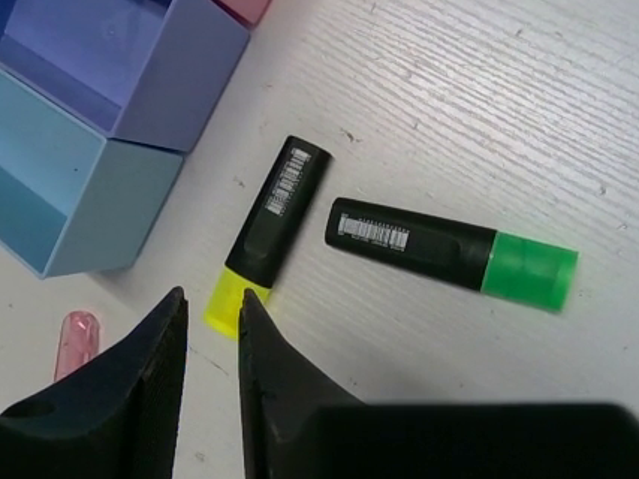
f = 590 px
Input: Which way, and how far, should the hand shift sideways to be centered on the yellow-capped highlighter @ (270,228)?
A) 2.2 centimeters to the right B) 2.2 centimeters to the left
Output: A)
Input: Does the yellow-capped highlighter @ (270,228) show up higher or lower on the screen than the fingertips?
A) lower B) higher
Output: B)
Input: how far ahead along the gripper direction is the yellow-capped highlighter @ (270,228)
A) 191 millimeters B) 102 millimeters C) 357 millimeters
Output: B)
